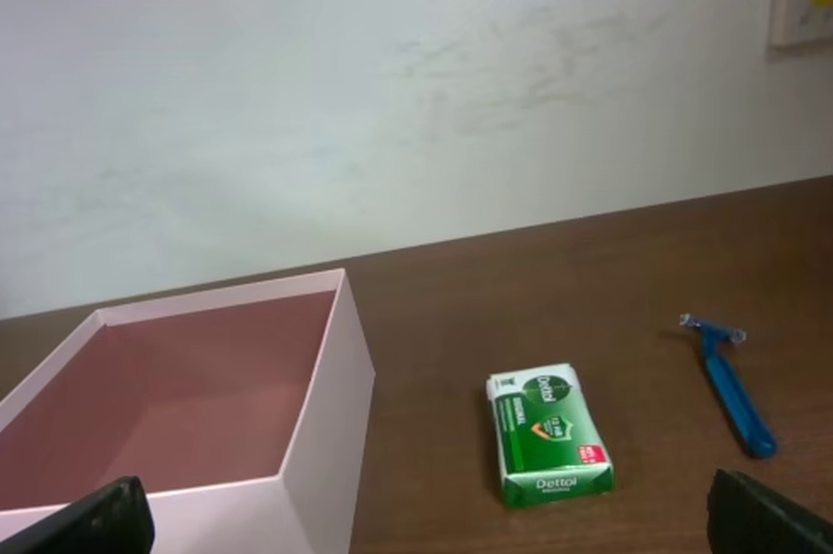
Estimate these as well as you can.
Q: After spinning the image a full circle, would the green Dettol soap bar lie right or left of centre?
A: Right
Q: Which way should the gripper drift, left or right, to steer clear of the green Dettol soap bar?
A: Left
